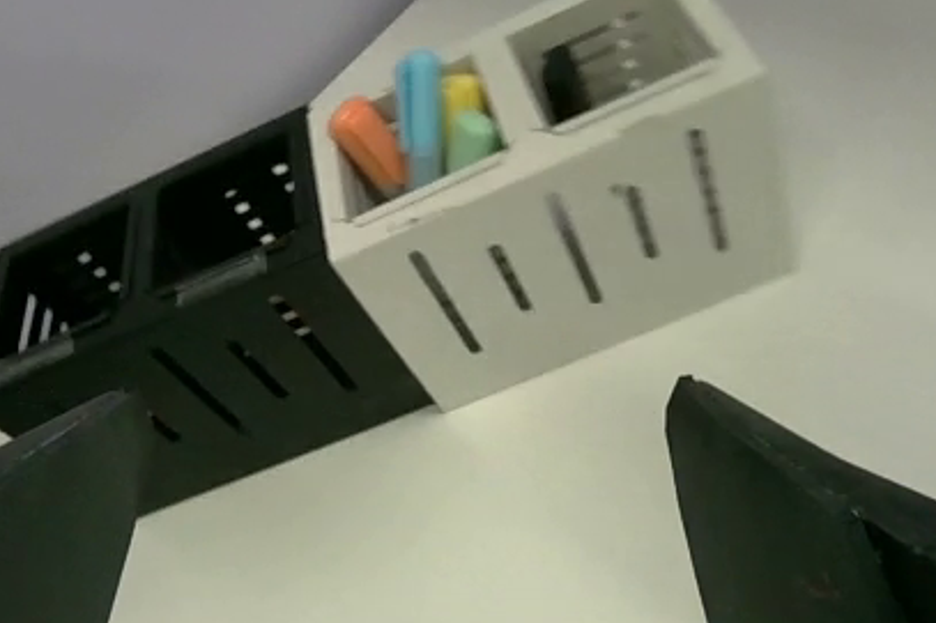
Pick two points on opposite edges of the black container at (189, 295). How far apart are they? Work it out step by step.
Actual size ≈ 15.8 cm
Edges: (110, 198), (231, 479)
Apparent size = √((231 - 110)² + (479 - 198)²) = 306 px
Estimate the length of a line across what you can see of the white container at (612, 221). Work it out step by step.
Actual size ≈ 18.7 cm
Edges: (342, 276), (768, 91)
Apparent size = √((768 - 342)² + (276 - 91)²) = 464 px
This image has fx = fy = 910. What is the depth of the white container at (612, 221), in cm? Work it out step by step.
Distance = focal length · actual size / apparent size = 910 · 18.7 / 464 = 36.7 cm
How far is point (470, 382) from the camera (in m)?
0.45
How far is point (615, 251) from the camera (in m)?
0.41
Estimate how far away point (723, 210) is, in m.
0.40
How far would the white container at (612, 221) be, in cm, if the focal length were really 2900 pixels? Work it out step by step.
Distance = focal length · actual size / apparent size = 2900 · 18.7 / 464 = 116.9 cm
